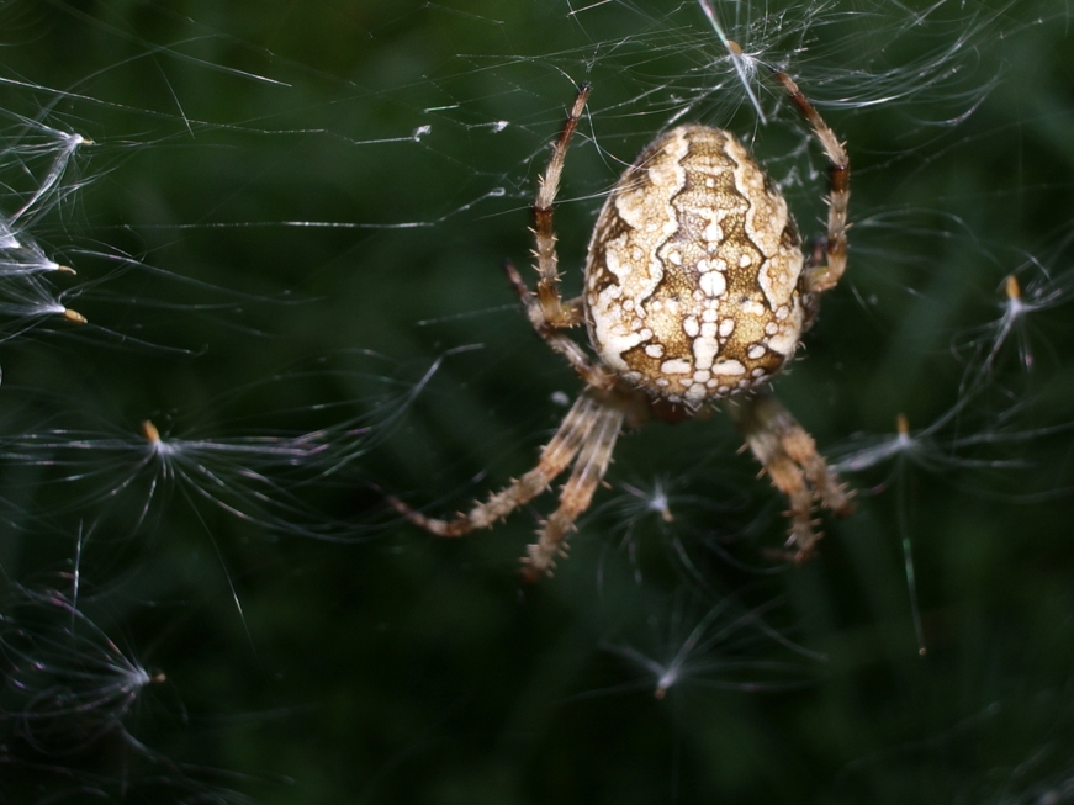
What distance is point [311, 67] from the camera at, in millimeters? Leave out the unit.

65

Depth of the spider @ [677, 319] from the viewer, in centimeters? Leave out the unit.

4.7

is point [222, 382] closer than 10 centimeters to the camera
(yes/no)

Yes

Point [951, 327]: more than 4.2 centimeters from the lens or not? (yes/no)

Yes

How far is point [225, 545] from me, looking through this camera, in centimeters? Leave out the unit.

6.3

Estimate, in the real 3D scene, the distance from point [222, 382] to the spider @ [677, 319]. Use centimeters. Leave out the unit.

2.7

